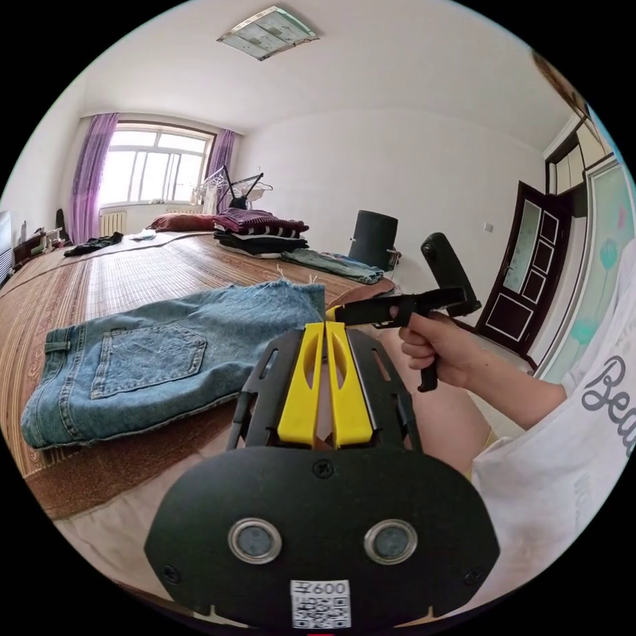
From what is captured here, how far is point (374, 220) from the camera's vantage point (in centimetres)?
283.5

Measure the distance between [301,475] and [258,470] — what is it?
13mm

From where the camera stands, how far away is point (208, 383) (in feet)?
0.92

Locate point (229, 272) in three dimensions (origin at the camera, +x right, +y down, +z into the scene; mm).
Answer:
(-448, -229, 893)

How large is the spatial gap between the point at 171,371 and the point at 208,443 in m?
0.16

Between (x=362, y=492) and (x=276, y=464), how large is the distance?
0.088 feet

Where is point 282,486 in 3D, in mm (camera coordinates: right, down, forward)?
(-10, 48, 41)

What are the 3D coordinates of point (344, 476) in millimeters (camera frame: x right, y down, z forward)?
(8, 46, 44)

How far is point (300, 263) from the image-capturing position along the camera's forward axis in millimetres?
1242

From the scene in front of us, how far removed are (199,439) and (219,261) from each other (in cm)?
99.6

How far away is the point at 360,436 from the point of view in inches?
2.41

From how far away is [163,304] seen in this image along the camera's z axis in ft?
1.52

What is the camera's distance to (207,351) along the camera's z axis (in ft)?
1.23

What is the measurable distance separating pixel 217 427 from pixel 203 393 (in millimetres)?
66

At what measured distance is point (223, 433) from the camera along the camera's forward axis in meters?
0.27

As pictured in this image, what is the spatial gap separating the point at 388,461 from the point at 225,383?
1.041 feet

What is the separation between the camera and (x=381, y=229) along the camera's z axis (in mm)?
2847

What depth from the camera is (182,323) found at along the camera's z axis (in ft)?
1.45
